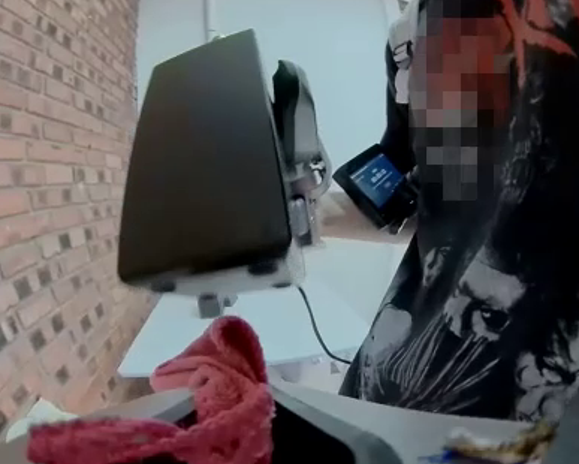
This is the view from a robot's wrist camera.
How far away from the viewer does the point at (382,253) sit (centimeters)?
122.9 centimeters

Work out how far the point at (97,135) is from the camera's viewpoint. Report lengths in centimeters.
61.2 centimeters

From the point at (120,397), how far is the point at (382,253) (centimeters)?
137.2 centimeters

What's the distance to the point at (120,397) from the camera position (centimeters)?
51.3 centimeters

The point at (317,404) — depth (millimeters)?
73 millimeters

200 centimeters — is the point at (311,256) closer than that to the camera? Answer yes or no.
yes

